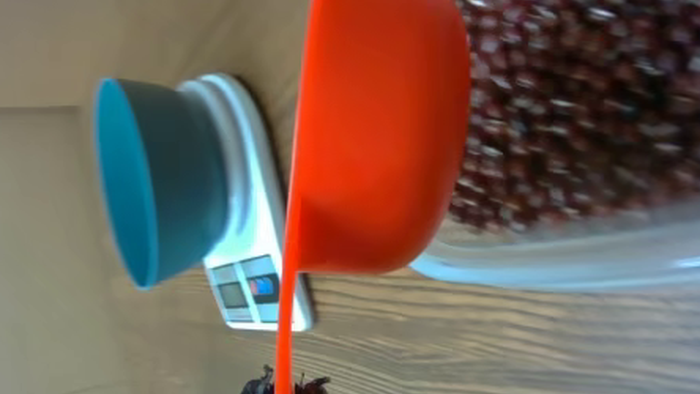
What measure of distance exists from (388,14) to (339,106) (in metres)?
0.019

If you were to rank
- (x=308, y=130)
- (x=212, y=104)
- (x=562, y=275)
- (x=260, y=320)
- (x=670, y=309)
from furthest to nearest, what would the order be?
(x=260, y=320), (x=212, y=104), (x=670, y=309), (x=562, y=275), (x=308, y=130)

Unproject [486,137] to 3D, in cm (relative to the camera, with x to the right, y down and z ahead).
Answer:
(4.6, -2.0, 18.2)

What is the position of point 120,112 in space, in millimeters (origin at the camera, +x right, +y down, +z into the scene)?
(-197, -73, 424)

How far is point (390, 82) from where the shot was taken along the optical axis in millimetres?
93

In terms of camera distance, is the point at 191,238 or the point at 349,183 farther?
the point at 191,238

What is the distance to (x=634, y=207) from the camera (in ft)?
0.516

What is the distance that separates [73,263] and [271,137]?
867 millimetres

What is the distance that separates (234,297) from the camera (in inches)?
17.96

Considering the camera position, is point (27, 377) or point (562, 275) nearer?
point (562, 275)

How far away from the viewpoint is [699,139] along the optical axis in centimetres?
14.3

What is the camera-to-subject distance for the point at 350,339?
1.142ft

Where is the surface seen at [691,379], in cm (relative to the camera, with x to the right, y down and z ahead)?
(11.7, 6.3, 18.5)

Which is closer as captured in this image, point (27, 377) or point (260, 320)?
point (260, 320)

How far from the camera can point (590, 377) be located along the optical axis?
214 millimetres

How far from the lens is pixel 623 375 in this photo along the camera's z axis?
204mm

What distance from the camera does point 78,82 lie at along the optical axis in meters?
0.932

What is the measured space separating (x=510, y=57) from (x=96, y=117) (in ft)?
1.205

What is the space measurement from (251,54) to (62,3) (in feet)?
1.426

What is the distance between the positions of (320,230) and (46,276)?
1127mm

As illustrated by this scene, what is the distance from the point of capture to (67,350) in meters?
1.013

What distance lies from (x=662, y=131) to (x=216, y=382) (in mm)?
551

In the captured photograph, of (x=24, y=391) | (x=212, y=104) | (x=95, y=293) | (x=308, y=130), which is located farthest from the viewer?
(x=95, y=293)
